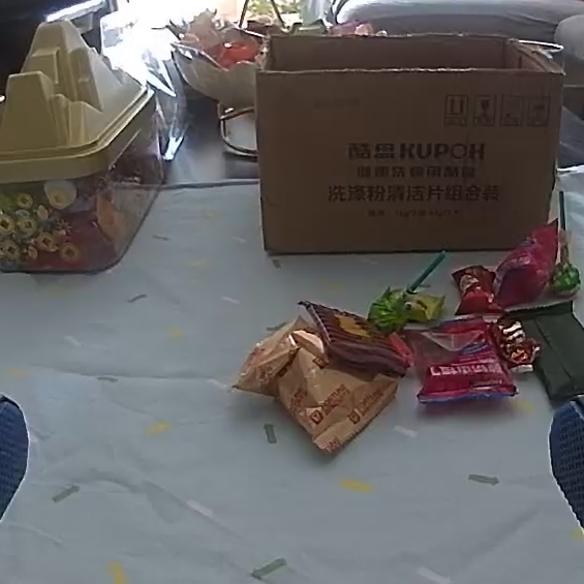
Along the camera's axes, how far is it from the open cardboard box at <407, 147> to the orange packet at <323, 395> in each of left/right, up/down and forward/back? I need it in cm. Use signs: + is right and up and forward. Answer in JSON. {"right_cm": -7.0, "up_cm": -14.2, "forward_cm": -14.6}
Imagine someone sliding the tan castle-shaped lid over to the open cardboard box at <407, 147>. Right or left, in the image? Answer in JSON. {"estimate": "right"}
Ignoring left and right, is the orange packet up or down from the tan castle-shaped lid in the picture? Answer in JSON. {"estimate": "down"}
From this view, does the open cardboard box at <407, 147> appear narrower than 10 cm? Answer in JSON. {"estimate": false}
